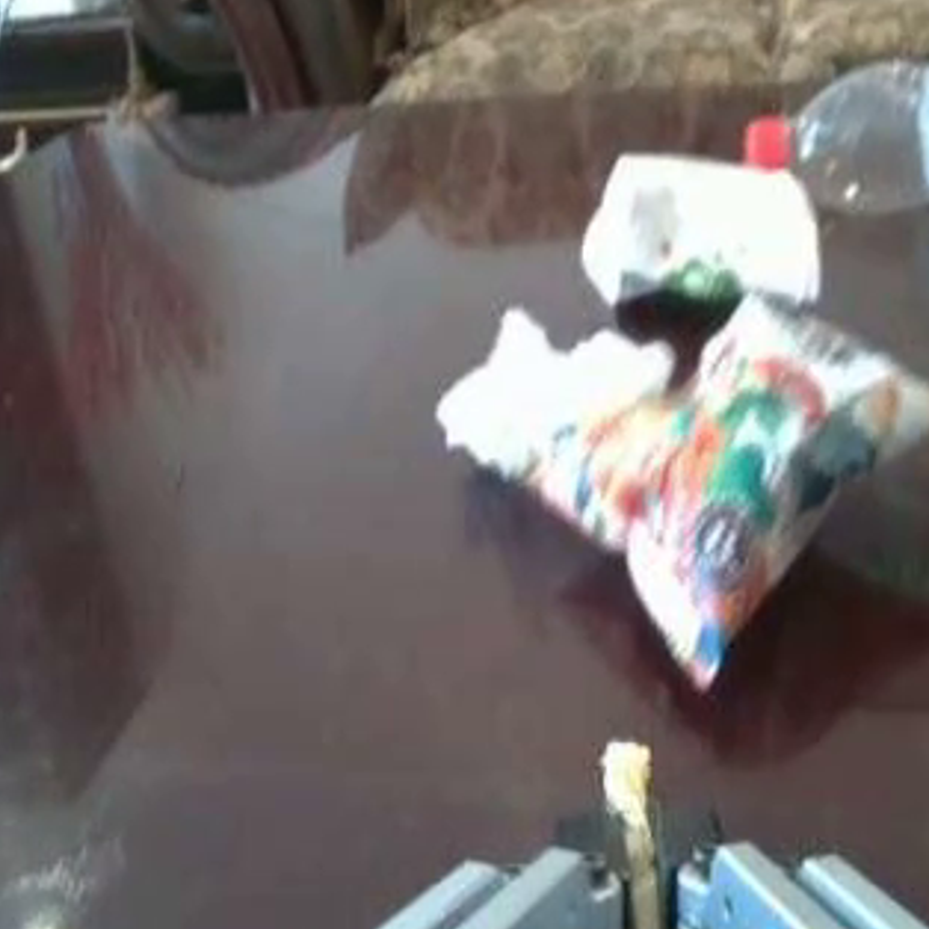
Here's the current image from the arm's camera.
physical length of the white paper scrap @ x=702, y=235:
10.7 cm
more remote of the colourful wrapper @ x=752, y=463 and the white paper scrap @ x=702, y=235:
the white paper scrap
